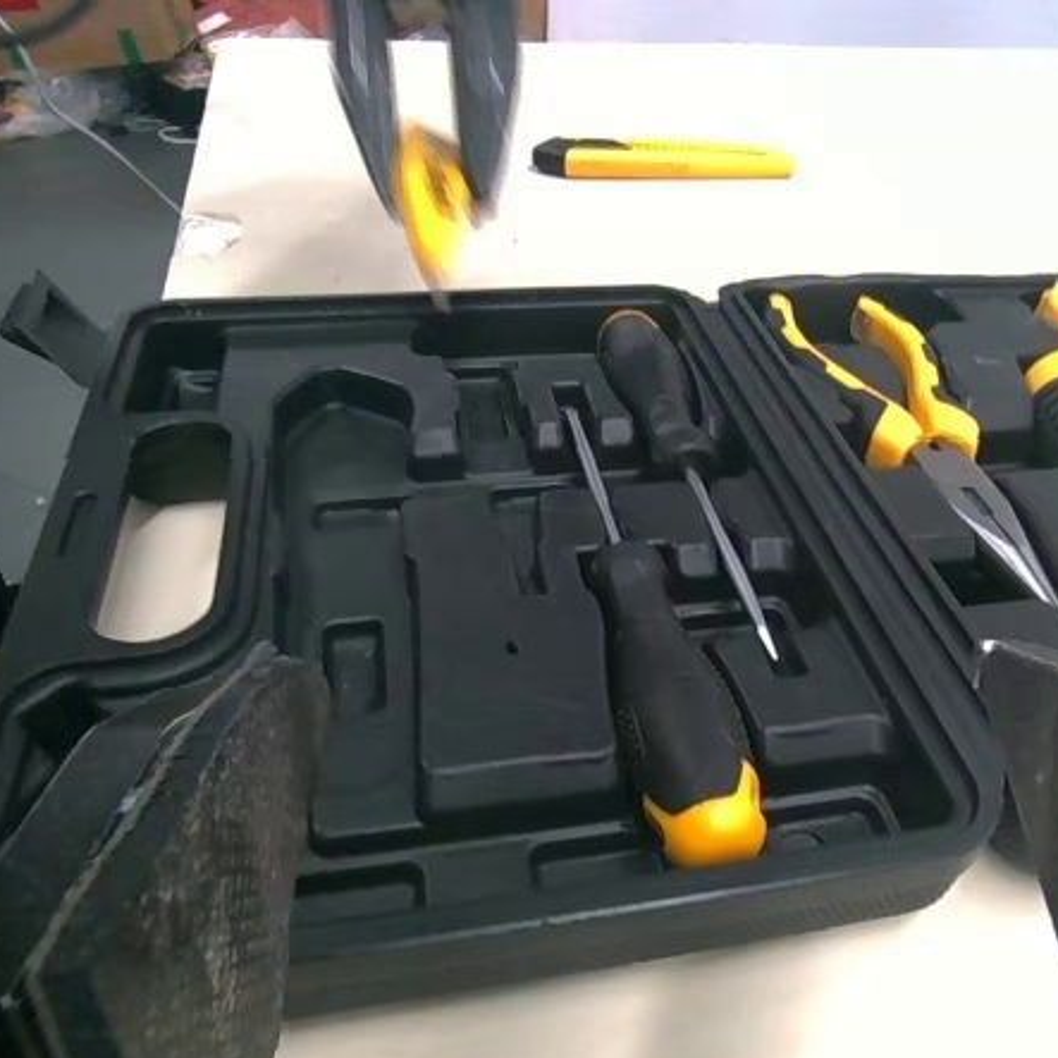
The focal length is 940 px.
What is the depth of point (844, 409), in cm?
28.5
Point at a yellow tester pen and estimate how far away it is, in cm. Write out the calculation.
Location: (560, 156)
Opposite edges: (533, 157), (793, 162)
Size in the image = √((793 − 533)² + (162 − 157)²) = 260 px
Physical size ≈ 14.3 cm
Depth = focal length × physical size ÷ size in the image = 940 × 14.3 ÷ 260 = 51.7 cm
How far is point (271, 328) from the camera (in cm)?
30.9
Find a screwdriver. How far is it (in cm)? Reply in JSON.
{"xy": [646, 368], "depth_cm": 29.6}
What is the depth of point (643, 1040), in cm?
16.7
